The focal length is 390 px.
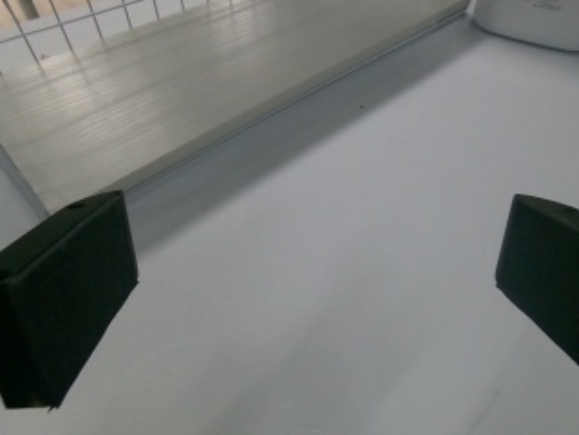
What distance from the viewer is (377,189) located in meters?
0.225

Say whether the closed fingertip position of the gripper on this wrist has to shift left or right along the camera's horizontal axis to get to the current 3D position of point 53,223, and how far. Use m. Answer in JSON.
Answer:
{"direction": "left", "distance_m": 0.050}

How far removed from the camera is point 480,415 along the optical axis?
0.149 metres

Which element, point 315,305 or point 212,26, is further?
point 212,26

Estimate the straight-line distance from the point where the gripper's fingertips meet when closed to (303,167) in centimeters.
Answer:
13.1

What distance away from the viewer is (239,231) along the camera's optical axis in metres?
0.206

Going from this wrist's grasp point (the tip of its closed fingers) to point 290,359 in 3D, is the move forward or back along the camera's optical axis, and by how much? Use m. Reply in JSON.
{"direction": "forward", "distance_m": 0.055}

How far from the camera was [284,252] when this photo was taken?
197 mm

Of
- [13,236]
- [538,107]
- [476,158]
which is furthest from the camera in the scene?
[538,107]

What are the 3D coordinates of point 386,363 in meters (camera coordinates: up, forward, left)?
(-0.060, 0.162, -0.040)

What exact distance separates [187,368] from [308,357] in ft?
0.164

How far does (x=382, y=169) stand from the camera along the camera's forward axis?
0.236 metres

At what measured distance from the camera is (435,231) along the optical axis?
0.206 m

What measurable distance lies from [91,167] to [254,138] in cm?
9.7

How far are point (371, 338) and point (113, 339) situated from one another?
0.365ft

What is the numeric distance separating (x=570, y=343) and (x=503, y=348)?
100mm

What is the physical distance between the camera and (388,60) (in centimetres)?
31.6

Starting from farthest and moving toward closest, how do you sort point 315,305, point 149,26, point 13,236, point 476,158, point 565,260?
point 149,26, point 476,158, point 13,236, point 315,305, point 565,260

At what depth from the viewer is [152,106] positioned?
24.9 cm

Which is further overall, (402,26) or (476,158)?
(402,26)

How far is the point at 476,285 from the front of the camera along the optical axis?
0.185 metres

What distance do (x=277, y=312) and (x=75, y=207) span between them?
11.1cm

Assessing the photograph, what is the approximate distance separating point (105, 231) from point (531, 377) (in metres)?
0.168

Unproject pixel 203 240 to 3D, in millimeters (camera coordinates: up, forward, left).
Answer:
(-12, 202, 44)

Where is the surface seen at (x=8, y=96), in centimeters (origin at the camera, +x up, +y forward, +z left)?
(7.9, 25.5, 18.4)

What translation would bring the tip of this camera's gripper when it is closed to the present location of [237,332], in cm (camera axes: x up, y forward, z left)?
(-5.4, 6.3, 2.7)

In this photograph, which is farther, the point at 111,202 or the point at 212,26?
the point at 212,26
